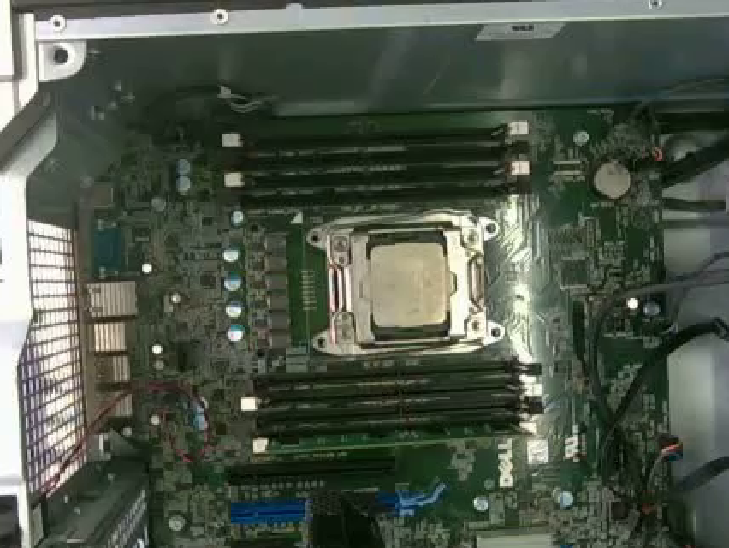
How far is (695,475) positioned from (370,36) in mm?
284

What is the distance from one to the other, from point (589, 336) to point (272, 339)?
0.171m

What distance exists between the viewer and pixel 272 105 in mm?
343

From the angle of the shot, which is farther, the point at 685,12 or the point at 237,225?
the point at 237,225

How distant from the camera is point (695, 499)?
0.391 meters

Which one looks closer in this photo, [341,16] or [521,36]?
[341,16]

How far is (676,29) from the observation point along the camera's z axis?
0.243 metres

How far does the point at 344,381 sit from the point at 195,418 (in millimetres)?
81

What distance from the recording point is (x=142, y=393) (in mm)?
345

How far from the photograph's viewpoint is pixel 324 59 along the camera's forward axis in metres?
0.262

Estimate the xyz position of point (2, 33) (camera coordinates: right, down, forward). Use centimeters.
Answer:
(-11.0, -7.3, 19.9)

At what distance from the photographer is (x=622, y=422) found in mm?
372

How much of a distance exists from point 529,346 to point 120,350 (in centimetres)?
21.4

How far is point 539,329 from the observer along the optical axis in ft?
1.220

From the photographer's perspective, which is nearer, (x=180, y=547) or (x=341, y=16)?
(x=341, y=16)

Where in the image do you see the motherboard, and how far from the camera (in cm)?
[416, 160], 36.3 cm

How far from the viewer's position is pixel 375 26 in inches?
8.43

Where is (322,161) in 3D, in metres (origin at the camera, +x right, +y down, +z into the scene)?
(-0.023, -0.059, 0.358)
